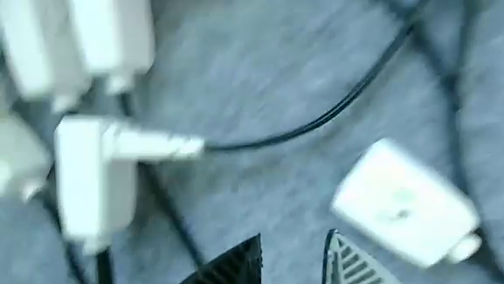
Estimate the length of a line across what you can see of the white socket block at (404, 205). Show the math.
Physical size ≈ 6.0 cm
Opposite edges: (352, 168), (471, 254)
Size in pixels = √((471 - 352)² + (254 - 168)²) = 147 px
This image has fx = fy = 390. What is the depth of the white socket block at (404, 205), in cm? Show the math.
Distance = focal length · physical size / size in pixels = 390 · 6.0 / 147 = 15.9 cm
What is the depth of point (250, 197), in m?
0.191
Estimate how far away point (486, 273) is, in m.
0.172
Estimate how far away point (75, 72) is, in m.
0.189
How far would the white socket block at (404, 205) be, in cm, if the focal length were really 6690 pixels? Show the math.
Distance = focal length · physical size / size in pixels = 6690 · 6.0 / 147 = 273.1 cm
